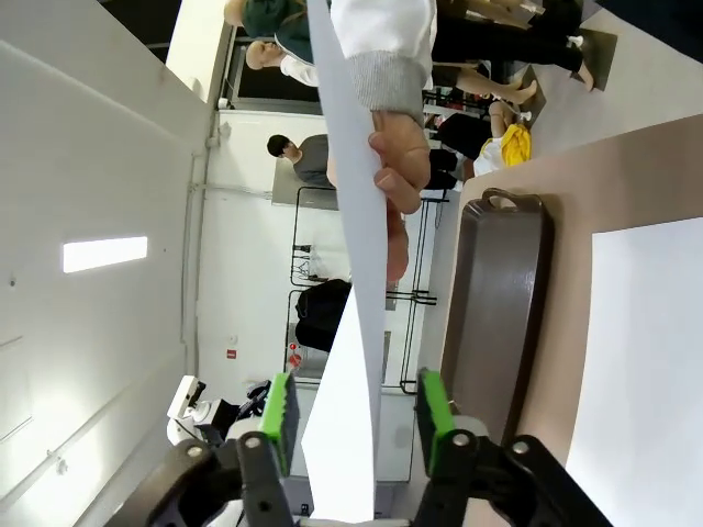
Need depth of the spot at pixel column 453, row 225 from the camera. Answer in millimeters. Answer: 3742 mm.
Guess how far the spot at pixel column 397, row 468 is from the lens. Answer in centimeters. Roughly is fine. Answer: About 459 cm from the camera.
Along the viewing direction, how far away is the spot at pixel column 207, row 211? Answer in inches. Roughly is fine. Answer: The depth is 166 in.
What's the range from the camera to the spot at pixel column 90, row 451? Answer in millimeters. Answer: Roughly 2104 mm.
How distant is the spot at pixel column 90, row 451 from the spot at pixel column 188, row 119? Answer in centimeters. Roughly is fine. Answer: It's about 310 cm.
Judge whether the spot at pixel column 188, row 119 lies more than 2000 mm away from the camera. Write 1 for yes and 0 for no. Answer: 1
